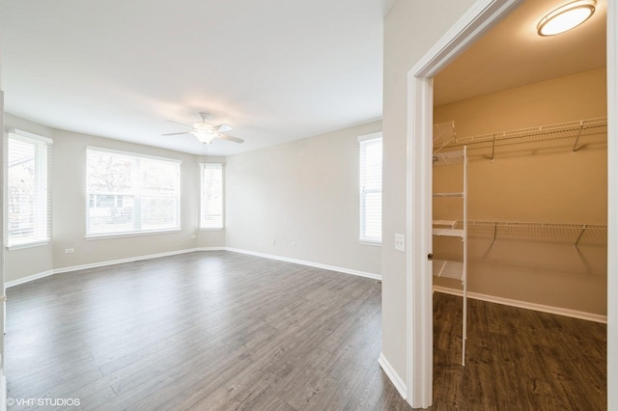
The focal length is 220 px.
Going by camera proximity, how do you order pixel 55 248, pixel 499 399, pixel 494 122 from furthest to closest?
pixel 55 248 → pixel 494 122 → pixel 499 399

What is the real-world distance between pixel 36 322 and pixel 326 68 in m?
4.32

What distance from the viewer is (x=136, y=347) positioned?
2.11 m

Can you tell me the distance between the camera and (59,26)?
192 cm

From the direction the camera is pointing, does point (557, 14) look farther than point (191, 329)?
No

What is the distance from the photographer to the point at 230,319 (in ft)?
8.54

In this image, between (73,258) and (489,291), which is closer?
(489,291)

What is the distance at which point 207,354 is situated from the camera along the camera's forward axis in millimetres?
2010

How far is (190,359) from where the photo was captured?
76.6 inches

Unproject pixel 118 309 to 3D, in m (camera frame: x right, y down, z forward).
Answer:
(-2.44, 1.33, 2.87)

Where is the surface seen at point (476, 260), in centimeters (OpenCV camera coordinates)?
(233, 76, 312)

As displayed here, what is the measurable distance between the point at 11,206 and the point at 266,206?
14.0ft

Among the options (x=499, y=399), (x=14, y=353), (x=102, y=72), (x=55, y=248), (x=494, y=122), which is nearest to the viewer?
(x=499, y=399)

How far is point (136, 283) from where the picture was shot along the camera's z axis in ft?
12.5

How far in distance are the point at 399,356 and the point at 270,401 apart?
3.14 ft

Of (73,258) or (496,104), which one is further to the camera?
(73,258)

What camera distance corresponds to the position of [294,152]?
5145 mm

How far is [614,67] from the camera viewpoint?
628 millimetres

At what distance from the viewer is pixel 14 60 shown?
2.32 meters

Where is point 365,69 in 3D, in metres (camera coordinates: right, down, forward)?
(0.64, -1.53, 2.53)

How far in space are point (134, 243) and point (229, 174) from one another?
2.83 metres

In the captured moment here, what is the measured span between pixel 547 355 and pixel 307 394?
6.89 feet

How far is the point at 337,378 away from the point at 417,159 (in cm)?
173
